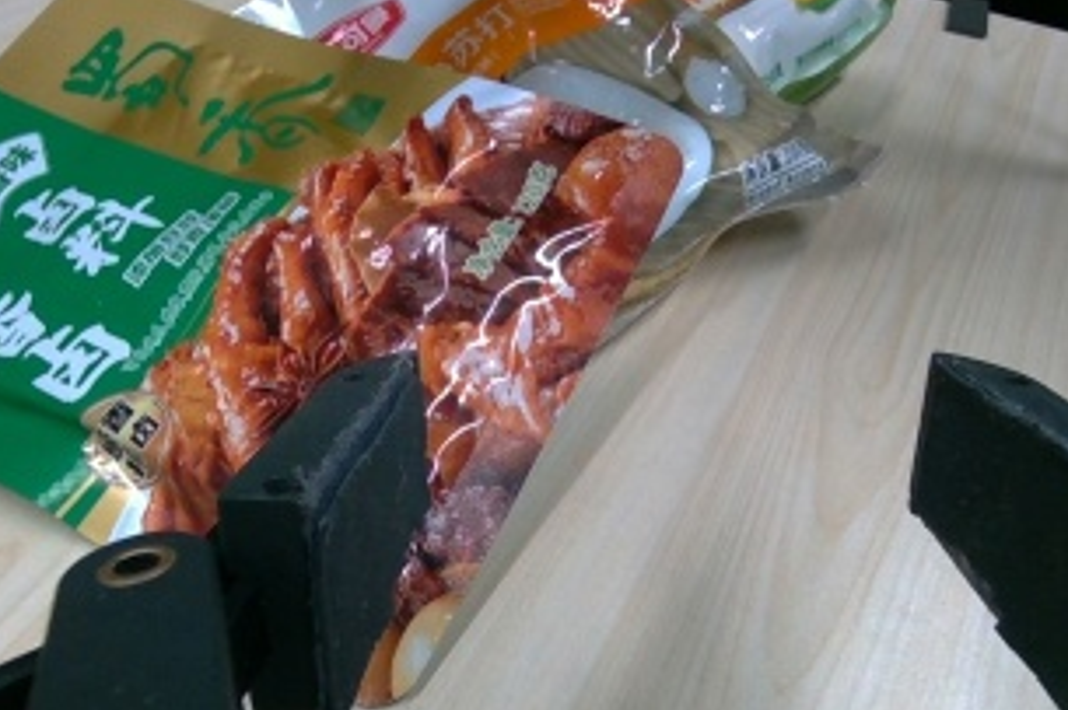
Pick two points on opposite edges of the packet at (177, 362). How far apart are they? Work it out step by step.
True size ≈ 15.7 cm
Edge pixels: (88, 532), (342, 53)
Size in pixels = √((342 - 88)² + (532 - 53)²) = 542 px
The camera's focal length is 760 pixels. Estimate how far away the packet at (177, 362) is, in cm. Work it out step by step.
Depth = focal length × true size / size in pixels = 760 × 15.7 / 542 = 22.0 cm
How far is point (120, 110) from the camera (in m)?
0.242
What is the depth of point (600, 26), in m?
0.267
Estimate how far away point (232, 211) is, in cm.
21.2
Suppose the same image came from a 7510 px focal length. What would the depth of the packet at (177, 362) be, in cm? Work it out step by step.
Depth = focal length × true size / size in pixels = 7510 × 15.7 / 542 = 217.5 cm
